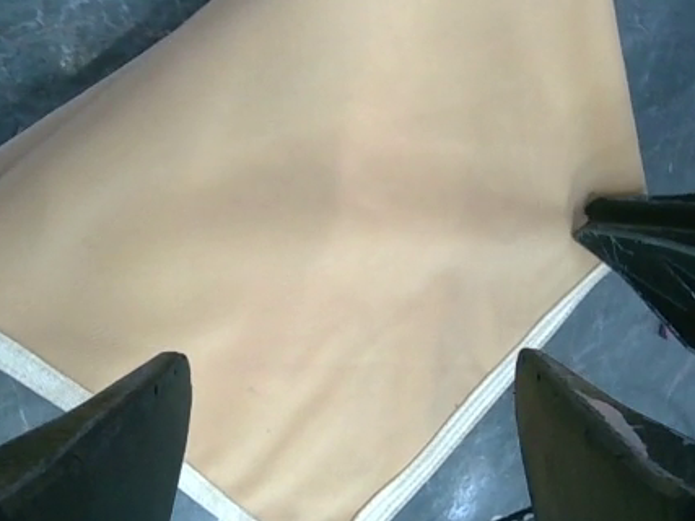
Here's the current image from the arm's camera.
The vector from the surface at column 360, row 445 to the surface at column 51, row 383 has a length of 6 inches.
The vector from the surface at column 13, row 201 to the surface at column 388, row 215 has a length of 5 inches.
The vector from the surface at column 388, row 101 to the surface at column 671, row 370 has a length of 14 inches.
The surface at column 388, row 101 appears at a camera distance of 9 inches.
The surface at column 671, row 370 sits 20 inches from the camera.
